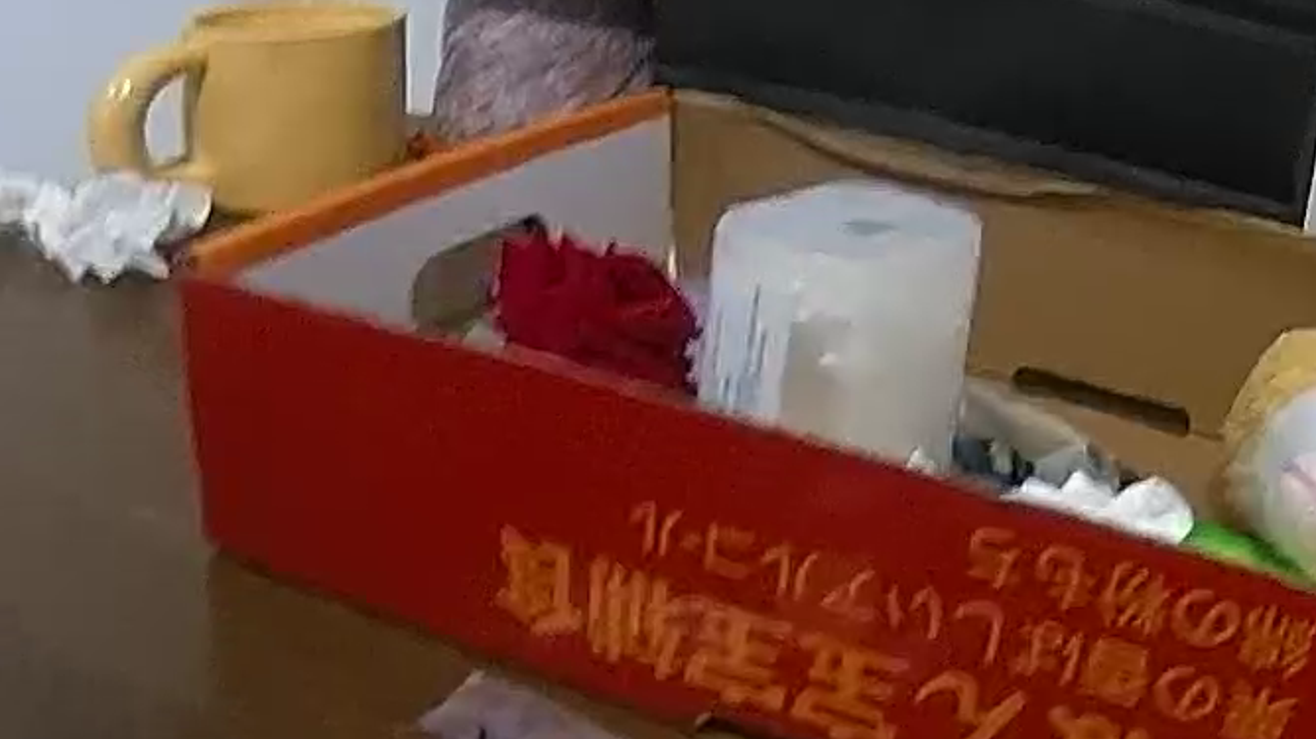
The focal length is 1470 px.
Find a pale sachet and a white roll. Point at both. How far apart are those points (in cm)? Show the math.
Pale sachet: at (515, 730), depth ≈ 28.1 cm
White roll: at (846, 314), depth ≈ 30.5 cm
Offset in the image plane ≈ 10.7 cm
Depth offset = 30.5 - 28.1 = 2.4 cm
Total distance = sqrt(offset in the image plane^2 + depth offset^2) = sqrt(10.7^2 + 2.4^2) = 11.0 cm
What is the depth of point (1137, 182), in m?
0.502
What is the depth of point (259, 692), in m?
0.293
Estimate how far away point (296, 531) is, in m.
0.320
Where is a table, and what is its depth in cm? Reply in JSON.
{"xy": [2, 479], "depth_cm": 36.4}
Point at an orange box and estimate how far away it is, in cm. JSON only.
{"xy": [989, 676], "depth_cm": 25.2}
